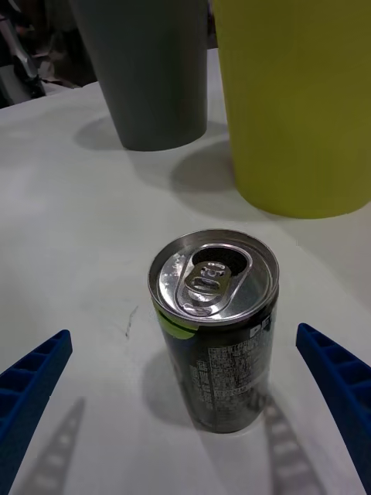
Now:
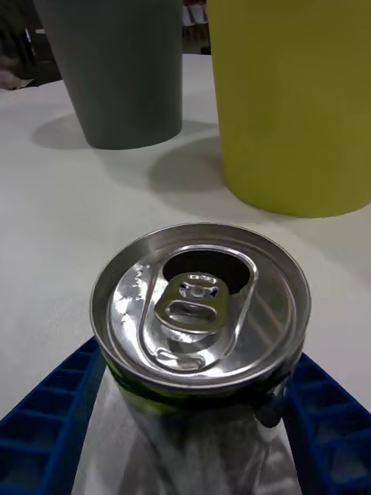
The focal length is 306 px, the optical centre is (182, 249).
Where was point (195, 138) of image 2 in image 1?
[216, 141]
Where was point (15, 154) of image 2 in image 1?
[60, 155]
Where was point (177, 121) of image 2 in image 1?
[200, 124]
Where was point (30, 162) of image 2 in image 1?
[73, 163]
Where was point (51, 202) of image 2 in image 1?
[90, 200]
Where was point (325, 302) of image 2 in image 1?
[303, 289]
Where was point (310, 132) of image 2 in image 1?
[300, 149]
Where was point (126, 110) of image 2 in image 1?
[154, 118]
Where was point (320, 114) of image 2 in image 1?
[308, 134]
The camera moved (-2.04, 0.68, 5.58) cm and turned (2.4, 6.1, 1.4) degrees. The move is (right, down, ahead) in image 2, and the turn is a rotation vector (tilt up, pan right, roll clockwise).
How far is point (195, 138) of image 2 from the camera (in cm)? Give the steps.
Same point in image 1: (216, 141)
Lens distortion: small
With the camera's turn undone = (216, 141) rotated by (-2.4, -6.1, -1.4) degrees = (181, 155)
Disparity in y = 155 - 138 = 17 px
Pixels from centre = 155 - 249 = -94 px
Depth = (focal length * move down - pixels from centre * move ahead) / disparity = (306 * 0.68 - (-94) * 5.58) / 17 = (208.08 - (-524.52)) / 17 = 732.6 / 17 = 43.1 cm
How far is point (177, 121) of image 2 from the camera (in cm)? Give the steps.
Same point in image 1: (200, 124)
Lens distortion: small
With the camera's turn undone = (200, 124) rotated by (-2.4, -6.1, -1.4) degrees = (165, 139)
Disparity in y = 139 - 121 = 18 px
Pixels from centre = 139 - 249 = -110 px
Depth = (focal length * move down - pixels from centre * move ahead) / disparity = (306 * 0.68 - (-110) * 5.58) / 18 = (208.08 - (-613.8)) / 18 = 821.88 / 18 = 45.7 cm
